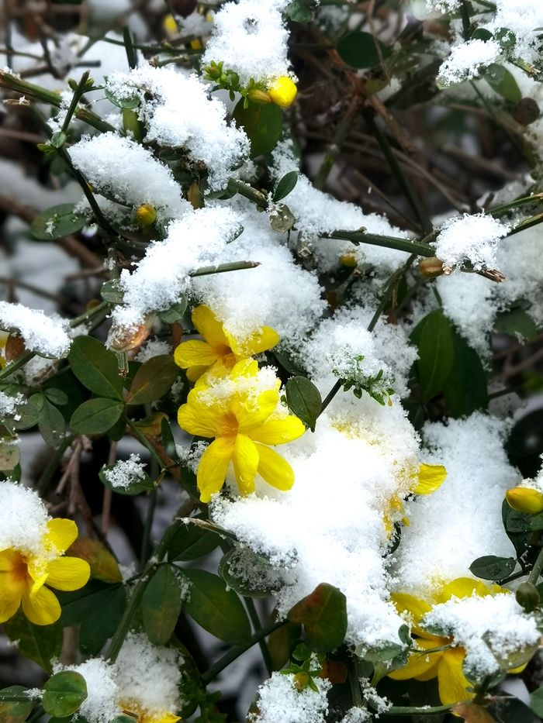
distance from the yellow flower at pixel (x=240, y=428) to the green stem at pixel (x=139, y=593) is roughly 0.068 metres
Measured across, the yellow flower at pixel (x=240, y=428) comes to 0.039 metres.
Tip to tip, the yellow petal at pixel (x=214, y=467) measures about 0.021 metres.
The estimated width of the green stem at pixel (x=139, y=593) is 0.003 metres.
In the real world, the longest dimension of the green leaf at pixel (x=434, y=352) is about 0.031 metres.
The breadth of the green leaf at pixel (x=434, y=352) is about 0.012 metres.
In camera coordinates, the green stem at pixel (x=139, y=593) has a depth of 0.370 metres.
